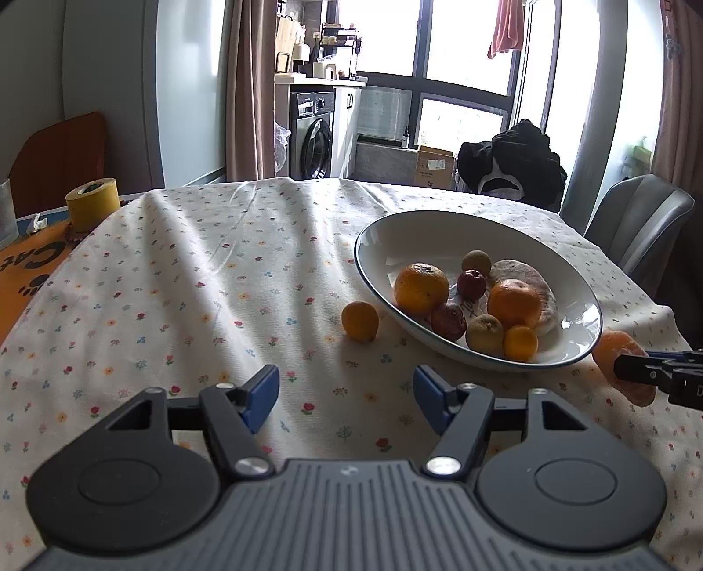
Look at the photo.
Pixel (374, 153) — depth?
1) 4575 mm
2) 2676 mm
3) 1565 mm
2
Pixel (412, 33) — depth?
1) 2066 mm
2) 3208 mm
1
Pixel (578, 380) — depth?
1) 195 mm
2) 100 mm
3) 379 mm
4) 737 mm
1
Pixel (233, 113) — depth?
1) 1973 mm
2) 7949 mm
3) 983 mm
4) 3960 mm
3
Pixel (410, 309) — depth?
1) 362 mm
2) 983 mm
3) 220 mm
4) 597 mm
3
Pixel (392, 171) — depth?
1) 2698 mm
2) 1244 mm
1
